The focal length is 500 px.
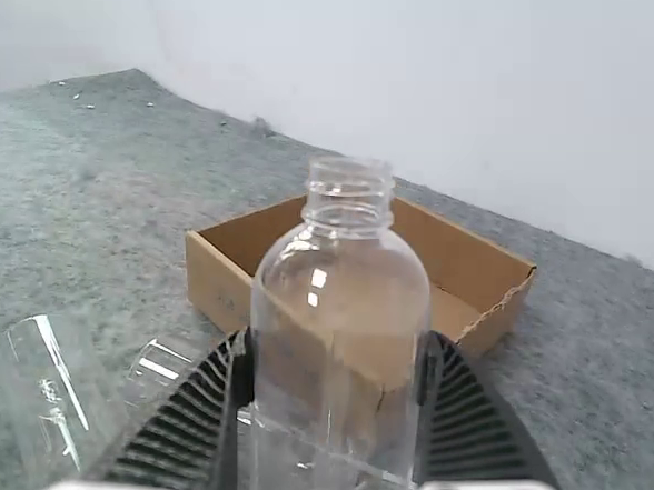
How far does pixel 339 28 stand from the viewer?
50.9cm

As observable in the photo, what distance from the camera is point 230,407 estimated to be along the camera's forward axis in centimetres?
10.2

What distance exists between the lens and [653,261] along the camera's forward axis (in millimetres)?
430

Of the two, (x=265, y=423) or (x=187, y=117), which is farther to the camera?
(x=187, y=117)

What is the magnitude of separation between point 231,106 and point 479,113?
0.324m

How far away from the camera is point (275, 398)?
12.1 cm

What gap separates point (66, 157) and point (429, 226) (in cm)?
36.3

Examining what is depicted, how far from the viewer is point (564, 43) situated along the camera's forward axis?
39.6 cm

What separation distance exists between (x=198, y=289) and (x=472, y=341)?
169mm

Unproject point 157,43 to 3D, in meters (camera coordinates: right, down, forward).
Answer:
(-0.223, -0.266, 0.672)

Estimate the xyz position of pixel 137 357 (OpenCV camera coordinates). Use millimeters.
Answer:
(-107, 64, 290)

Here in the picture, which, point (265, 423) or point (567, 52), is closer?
point (265, 423)

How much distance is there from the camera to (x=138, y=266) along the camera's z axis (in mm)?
364

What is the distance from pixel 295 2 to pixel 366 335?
0.495 metres

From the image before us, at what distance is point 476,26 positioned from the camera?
430 mm

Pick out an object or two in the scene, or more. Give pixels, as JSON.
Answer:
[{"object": "clear bottle", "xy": [337, 297]}]

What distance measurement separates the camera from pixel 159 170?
49.5cm

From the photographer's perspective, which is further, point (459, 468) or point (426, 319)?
point (426, 319)
